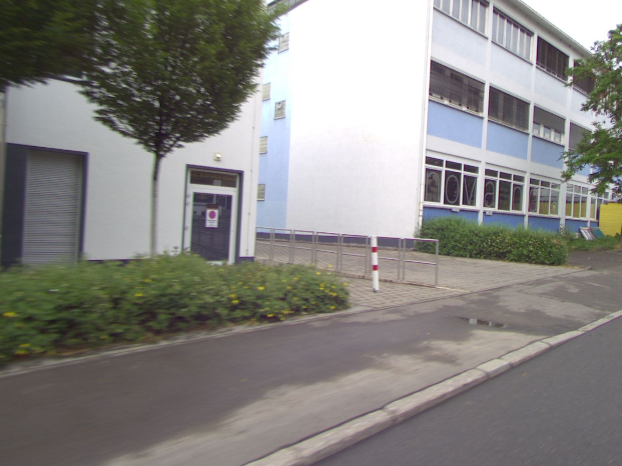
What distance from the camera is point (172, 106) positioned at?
8490 millimetres

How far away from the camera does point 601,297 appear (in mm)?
7889

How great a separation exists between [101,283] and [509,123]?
19293 millimetres

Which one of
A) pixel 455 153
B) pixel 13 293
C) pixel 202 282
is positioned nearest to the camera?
pixel 13 293

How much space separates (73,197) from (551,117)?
853 inches

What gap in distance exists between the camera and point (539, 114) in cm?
2183

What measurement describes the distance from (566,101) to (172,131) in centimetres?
2309

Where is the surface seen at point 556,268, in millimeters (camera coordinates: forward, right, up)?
(11318, 6204, -876)

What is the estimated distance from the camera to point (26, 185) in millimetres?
10332

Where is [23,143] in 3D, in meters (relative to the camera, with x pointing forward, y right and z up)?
(10.08, -5.96, 1.81)

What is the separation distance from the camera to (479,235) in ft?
47.0

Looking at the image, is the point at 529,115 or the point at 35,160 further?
the point at 529,115

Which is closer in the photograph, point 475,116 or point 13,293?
point 13,293

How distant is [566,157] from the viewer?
2381cm

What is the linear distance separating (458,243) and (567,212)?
60.7 feet

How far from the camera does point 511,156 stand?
66.3ft

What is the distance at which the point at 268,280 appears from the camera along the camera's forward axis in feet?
20.3

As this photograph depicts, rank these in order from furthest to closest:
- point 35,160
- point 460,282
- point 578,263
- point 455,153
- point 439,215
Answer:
point 455,153, point 439,215, point 578,263, point 35,160, point 460,282

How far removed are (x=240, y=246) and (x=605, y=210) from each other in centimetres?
2452

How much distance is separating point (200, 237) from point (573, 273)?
954 centimetres

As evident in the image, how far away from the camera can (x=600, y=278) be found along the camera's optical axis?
10162mm

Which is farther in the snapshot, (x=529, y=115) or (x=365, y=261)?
(x=529, y=115)

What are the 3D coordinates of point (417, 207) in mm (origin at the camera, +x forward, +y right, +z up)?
(16329, 3825, 870)
